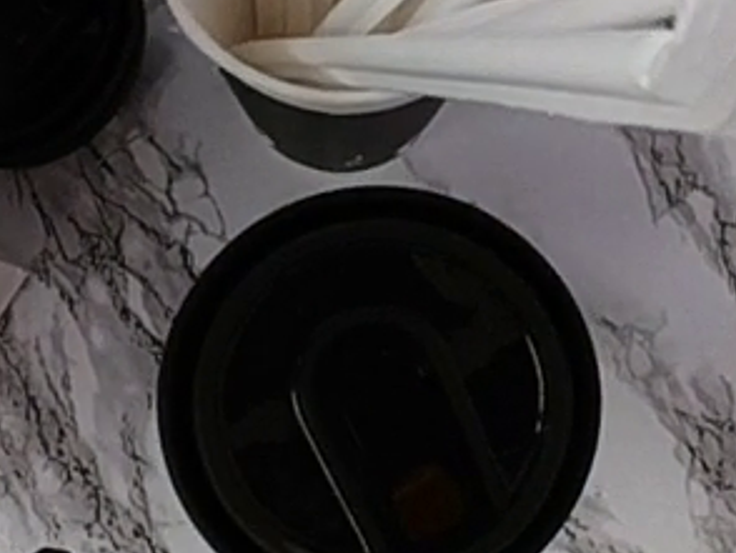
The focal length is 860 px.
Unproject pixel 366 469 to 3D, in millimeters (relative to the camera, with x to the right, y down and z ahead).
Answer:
(0, 36, 158)

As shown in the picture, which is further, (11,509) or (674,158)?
(674,158)

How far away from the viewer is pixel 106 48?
0.259 metres

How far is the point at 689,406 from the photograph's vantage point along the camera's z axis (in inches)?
11.18

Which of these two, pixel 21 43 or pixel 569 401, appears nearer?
pixel 569 401

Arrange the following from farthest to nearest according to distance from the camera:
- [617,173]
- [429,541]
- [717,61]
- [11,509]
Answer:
1. [617,173]
2. [11,509]
3. [429,541]
4. [717,61]

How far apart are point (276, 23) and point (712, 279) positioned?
0.570 feet

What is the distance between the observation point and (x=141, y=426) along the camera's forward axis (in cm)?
27.7

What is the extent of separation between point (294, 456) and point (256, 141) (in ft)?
0.515

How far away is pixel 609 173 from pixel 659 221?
25 millimetres

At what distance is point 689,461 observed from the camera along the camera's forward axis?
11.08 inches

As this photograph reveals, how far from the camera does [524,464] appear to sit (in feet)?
0.518

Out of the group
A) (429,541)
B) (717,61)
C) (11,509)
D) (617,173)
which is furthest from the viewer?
(617,173)

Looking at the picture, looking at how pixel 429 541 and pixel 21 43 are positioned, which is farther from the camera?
pixel 21 43

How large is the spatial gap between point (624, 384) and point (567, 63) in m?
0.210

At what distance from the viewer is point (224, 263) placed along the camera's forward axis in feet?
0.571

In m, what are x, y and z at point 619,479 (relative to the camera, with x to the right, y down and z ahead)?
(0.084, 0.070, 0.280)

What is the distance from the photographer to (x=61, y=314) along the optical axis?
0.921 feet

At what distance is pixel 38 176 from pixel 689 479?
0.249m

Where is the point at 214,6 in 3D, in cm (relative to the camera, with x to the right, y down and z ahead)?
(-4.1, -6.9, 21.4)

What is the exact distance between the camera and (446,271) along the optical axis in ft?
0.542

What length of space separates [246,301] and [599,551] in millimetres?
174

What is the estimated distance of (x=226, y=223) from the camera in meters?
0.287
